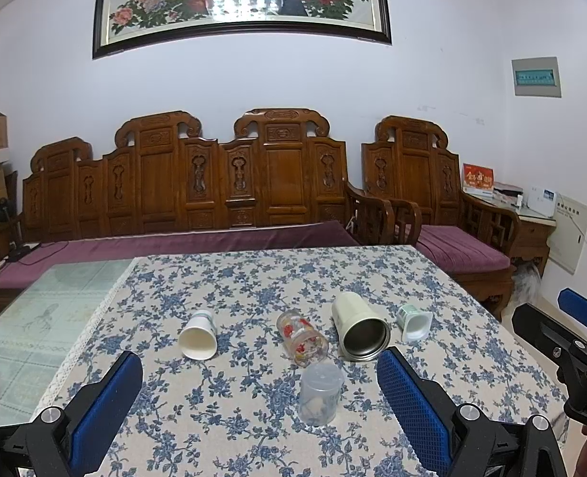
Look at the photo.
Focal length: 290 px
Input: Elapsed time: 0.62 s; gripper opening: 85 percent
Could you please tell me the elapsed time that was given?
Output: The elapsed time is 0.62 s.
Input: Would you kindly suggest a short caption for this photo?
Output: Cups on a floral tablecloth
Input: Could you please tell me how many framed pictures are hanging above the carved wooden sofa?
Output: One framed picture
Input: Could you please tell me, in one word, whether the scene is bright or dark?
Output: Bright
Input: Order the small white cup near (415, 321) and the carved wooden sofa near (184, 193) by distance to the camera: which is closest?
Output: The small white cup
